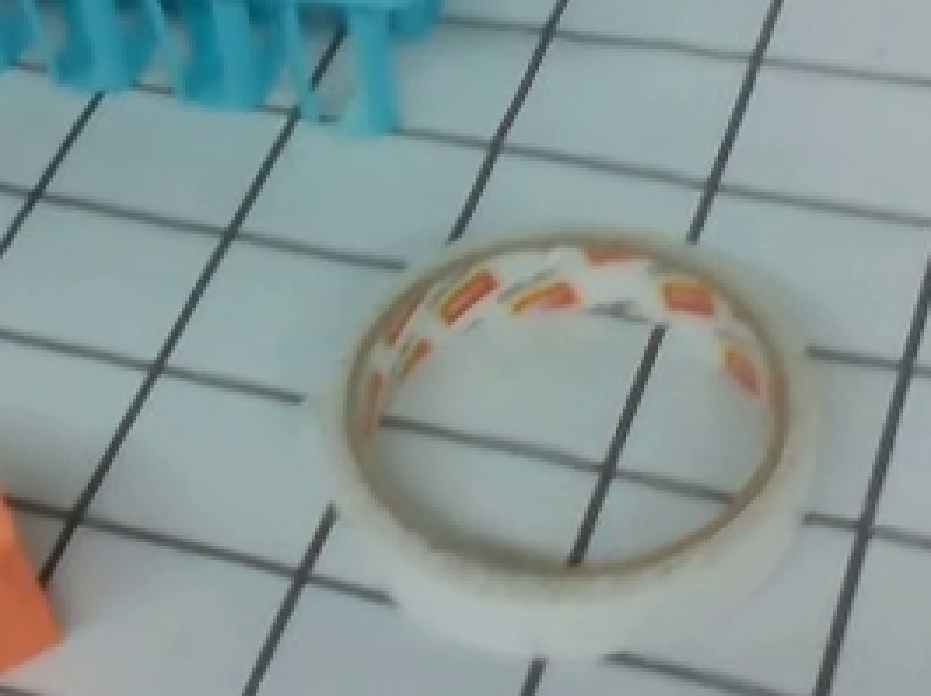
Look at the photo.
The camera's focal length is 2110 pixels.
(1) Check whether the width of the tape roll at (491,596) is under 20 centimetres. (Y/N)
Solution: Y
